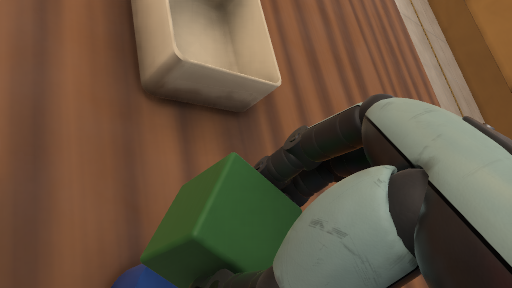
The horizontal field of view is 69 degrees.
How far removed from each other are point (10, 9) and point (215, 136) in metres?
0.16

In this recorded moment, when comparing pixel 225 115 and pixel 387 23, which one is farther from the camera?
pixel 387 23

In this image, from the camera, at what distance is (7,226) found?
0.601 ft

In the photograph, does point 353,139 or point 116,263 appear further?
point 116,263

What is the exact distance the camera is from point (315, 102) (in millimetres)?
423

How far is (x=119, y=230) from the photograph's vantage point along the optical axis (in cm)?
21.9

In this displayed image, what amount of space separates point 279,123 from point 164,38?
0.15 metres

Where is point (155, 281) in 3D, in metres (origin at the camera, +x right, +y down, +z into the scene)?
(-0.049, 0.068, 0.184)

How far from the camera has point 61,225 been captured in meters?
0.20

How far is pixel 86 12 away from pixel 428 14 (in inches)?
198.05

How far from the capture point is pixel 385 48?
65.1cm

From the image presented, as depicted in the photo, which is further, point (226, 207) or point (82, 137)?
point (82, 137)

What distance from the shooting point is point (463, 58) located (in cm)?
443.5

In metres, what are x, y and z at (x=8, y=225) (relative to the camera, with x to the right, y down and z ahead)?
(-0.121, 0.040, 0.184)

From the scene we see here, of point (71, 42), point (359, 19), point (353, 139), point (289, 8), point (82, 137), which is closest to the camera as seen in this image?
point (353, 139)

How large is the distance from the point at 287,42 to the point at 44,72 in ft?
0.91

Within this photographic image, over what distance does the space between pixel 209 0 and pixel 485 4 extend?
16.524 feet

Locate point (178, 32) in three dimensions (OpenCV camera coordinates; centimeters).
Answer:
(-6.5, -9.4, 31.6)

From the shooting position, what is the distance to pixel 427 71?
3539mm

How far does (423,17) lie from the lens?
430.8cm

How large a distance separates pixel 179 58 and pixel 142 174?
0.257 feet

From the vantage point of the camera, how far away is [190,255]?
12.5cm

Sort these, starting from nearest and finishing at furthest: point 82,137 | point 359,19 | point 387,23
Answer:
point 82,137, point 359,19, point 387,23
